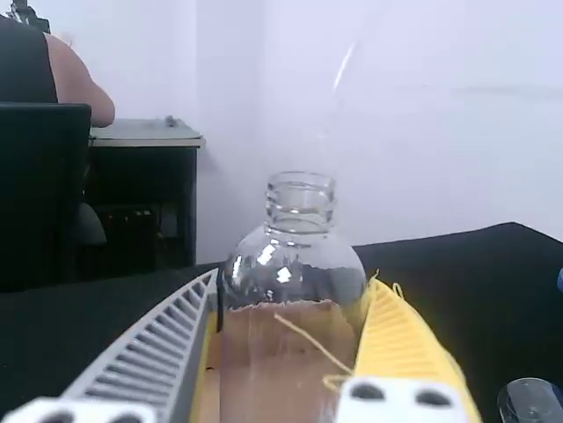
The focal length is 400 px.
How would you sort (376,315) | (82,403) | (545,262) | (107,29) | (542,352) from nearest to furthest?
(82,403) → (376,315) → (542,352) → (545,262) → (107,29)

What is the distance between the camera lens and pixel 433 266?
53.7cm

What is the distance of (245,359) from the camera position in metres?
0.112

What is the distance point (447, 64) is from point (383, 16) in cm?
28.0

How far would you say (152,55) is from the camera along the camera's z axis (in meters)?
1.983

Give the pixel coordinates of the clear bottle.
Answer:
[299, 221]

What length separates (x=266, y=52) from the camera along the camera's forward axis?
1.709m

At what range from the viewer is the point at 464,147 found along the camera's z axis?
850mm

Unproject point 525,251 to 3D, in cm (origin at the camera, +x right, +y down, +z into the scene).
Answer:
(38.1, 6.8, 60.5)

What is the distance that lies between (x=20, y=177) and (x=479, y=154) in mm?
846

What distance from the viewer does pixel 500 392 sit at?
1.051 ft

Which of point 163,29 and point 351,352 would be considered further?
point 163,29

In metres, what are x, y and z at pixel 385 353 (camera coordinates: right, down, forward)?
(0.027, 0.035, 0.095)

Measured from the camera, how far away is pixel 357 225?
1236mm

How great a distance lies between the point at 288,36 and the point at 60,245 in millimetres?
1147

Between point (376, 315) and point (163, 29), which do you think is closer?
point (376, 315)

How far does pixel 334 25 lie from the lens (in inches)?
49.89

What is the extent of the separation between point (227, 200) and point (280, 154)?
500mm
